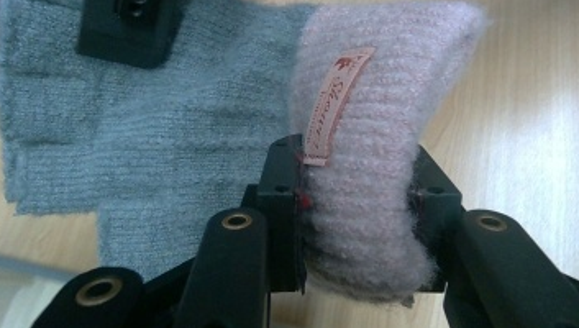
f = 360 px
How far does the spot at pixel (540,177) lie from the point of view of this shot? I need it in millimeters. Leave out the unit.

209

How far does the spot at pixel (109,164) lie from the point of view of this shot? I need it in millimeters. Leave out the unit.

124

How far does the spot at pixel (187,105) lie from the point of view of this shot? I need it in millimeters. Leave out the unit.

132

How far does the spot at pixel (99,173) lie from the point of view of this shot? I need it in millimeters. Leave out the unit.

124

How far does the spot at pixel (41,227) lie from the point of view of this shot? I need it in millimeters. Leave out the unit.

301

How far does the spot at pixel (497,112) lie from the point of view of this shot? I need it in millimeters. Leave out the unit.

229

